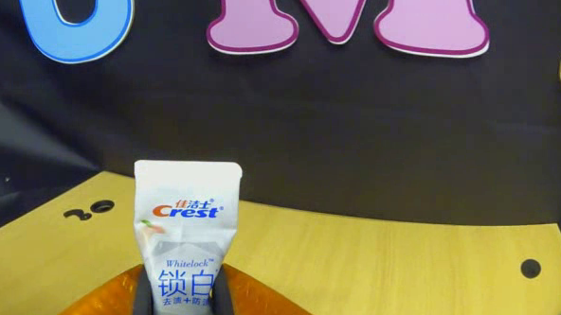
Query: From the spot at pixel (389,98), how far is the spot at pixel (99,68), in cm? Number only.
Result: 46.0
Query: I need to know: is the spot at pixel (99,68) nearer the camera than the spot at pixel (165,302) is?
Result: No.
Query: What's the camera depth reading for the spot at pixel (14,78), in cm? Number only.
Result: 46.7
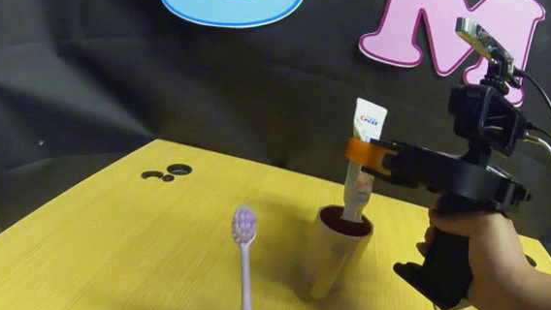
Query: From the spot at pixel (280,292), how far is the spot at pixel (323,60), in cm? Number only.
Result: 46.2
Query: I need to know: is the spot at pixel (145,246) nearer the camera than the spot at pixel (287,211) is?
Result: Yes.
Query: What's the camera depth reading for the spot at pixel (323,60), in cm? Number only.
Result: 56.8
